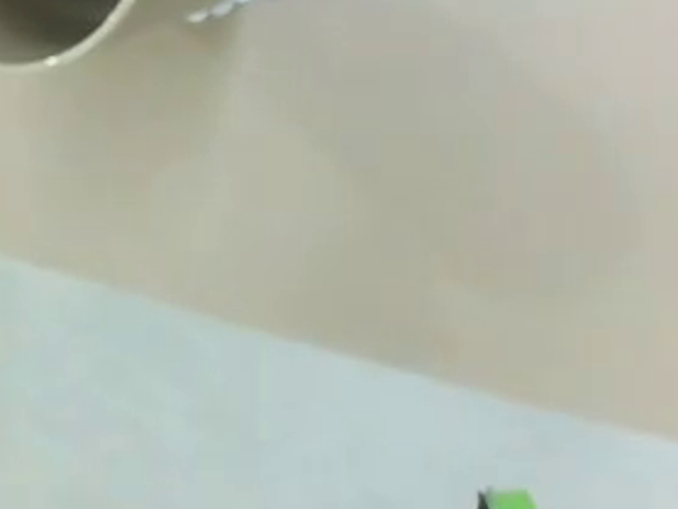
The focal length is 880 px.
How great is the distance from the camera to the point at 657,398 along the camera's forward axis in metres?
0.40

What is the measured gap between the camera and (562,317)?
39.7 cm

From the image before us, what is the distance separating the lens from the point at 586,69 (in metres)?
0.36

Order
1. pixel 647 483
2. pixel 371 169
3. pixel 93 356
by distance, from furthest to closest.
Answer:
pixel 93 356
pixel 647 483
pixel 371 169

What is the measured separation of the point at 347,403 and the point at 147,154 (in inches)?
32.24

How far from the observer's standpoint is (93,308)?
1.19 m

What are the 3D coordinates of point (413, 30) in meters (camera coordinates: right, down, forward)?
(0.033, -0.094, 0.370)

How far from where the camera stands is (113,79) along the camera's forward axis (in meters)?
0.39

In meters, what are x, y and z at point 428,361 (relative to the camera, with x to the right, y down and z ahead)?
(0.042, 0.050, 0.411)

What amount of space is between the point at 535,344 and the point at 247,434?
0.85 m

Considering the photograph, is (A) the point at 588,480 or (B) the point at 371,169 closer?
(B) the point at 371,169

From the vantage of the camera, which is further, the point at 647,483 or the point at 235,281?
the point at 647,483

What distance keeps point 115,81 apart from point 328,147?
0.336 ft

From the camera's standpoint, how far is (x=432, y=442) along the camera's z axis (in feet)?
3.89

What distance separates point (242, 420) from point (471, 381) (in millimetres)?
814

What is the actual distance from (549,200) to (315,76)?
115 mm

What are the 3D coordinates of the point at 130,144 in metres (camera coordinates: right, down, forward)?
(-0.096, -0.051, 0.401)

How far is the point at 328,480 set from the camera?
119.5cm

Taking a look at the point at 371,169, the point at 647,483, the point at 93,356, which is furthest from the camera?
the point at 93,356

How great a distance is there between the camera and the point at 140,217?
1.345 feet

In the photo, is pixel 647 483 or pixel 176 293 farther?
pixel 647 483

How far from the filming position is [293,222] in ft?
1.32

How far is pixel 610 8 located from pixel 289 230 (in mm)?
173
